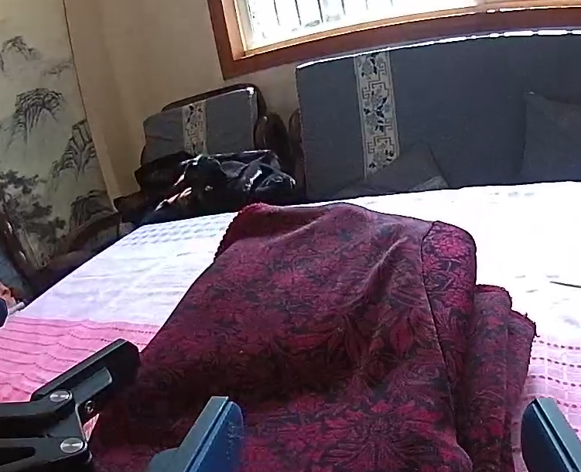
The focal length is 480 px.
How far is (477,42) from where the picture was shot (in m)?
1.20

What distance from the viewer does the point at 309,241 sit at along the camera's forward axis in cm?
27.6

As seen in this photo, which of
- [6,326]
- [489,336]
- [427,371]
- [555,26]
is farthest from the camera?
[555,26]

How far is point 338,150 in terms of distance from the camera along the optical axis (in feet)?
4.89

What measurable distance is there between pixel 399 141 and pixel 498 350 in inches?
49.66

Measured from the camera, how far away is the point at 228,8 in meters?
1.73

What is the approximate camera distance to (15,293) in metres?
1.37

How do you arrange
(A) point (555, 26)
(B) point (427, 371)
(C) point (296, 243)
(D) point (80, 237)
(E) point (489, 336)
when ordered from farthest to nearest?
(D) point (80, 237)
(A) point (555, 26)
(C) point (296, 243)
(E) point (489, 336)
(B) point (427, 371)

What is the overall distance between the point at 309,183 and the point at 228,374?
1.37 m

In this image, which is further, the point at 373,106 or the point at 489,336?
the point at 373,106

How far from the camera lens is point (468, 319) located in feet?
0.67

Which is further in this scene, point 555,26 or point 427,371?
point 555,26

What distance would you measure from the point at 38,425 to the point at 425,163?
52.66 inches

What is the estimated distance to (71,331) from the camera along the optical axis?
0.53 metres

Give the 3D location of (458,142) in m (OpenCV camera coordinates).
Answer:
(0.471, -0.275, 1.295)

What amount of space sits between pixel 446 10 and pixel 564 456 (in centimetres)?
162.1

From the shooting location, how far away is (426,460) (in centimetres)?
13.4

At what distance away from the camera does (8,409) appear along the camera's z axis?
12.3cm

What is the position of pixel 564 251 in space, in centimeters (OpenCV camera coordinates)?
(25.8, 1.1, 40.0)

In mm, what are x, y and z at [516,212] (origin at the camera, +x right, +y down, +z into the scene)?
(268, -32, 528)

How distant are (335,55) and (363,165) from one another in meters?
0.43

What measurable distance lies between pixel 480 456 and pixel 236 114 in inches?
63.47
